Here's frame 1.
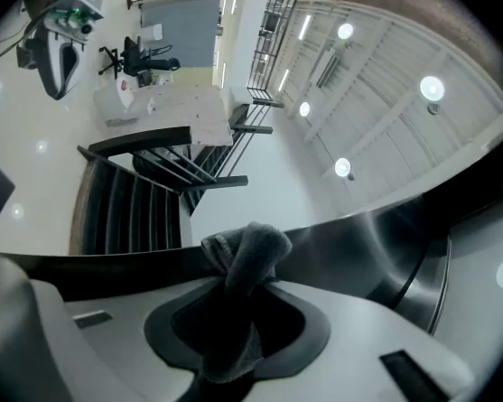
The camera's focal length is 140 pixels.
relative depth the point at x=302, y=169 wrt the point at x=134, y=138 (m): 3.51
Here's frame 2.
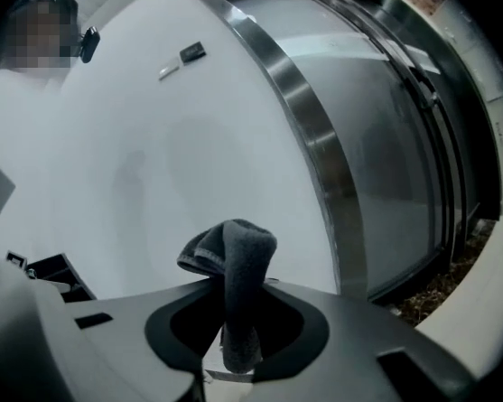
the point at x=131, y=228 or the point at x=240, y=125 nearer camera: point at x=240, y=125
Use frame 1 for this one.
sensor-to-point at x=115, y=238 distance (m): 1.02
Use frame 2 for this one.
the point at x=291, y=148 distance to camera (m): 0.25
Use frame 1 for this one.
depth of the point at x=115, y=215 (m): 1.08
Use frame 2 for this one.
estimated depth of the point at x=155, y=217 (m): 0.30
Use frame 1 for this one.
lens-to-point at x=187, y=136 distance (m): 1.28
